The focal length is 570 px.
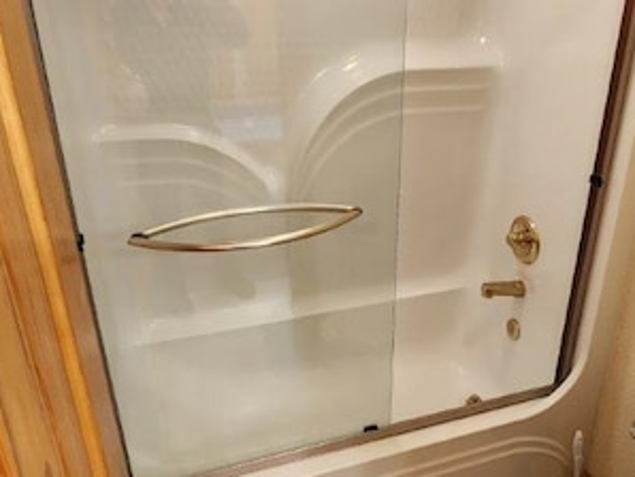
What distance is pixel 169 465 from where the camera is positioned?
54.0 inches

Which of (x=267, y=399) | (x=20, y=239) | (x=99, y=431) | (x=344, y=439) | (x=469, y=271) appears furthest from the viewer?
(x=469, y=271)

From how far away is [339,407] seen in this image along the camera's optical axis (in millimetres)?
1540

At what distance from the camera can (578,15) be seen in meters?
1.39

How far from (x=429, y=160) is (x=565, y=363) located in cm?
85

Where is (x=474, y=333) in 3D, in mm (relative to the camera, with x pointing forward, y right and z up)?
(2052, 593, -349)

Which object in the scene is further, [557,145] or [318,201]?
[318,201]

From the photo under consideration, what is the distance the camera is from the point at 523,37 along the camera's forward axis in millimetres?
1691

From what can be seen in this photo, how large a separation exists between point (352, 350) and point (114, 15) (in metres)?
1.16

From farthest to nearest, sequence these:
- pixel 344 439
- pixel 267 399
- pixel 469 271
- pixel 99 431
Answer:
pixel 469 271 > pixel 267 399 > pixel 344 439 > pixel 99 431

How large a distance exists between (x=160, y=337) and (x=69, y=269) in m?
1.16

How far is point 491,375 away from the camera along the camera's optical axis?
1.93 meters

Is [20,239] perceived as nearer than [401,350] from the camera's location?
Yes

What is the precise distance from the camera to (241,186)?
1842 millimetres

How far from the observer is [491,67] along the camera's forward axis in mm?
1856

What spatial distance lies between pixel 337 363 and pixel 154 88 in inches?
38.0

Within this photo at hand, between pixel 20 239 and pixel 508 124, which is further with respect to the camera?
pixel 508 124

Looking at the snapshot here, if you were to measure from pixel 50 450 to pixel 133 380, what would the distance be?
3.21 feet

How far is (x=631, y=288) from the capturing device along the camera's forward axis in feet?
4.36

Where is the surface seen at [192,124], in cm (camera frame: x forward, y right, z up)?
(175, -36, 34)

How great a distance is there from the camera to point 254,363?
1900 millimetres

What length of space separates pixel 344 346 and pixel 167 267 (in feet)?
1.98

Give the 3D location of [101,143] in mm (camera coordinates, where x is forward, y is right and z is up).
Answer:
(1665, -581, 267)
